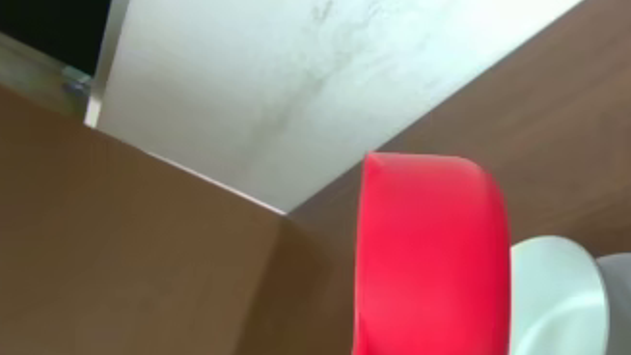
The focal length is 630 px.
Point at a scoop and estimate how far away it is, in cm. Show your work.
Position in the image: (431, 346)
Edge pixels: (356, 291), (510, 298)
Span in the image = √((510 − 356)² + (298 − 291)²) = 154 px
Real span ≈ 2.4 cm
Depth = focal length × real span / span in the image = 630 × 2.4 / 154 = 9.8 cm
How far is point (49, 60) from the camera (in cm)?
109.1
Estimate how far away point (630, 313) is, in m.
0.271
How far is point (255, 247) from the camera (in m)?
1.122
